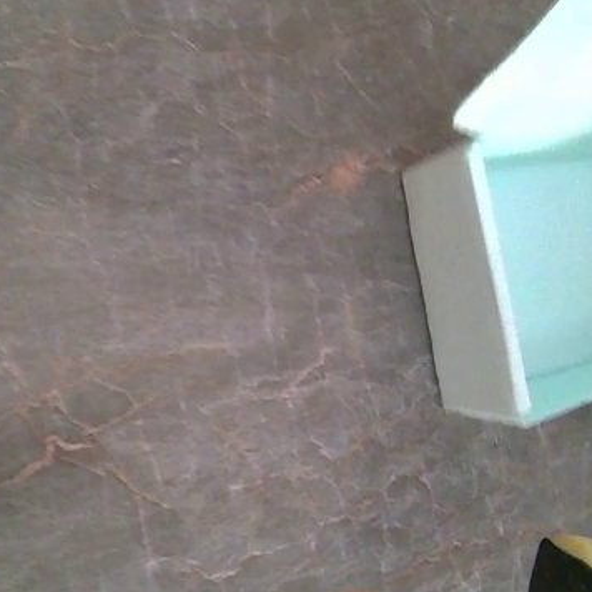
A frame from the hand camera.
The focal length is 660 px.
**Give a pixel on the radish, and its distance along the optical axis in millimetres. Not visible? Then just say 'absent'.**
absent

**Find the box. Give the pixel, then the depth in millimetres. Not visible? Then just say 'absent'.**
column 552, row 255, 300 mm

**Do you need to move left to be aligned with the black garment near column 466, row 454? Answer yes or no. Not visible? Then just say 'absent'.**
absent

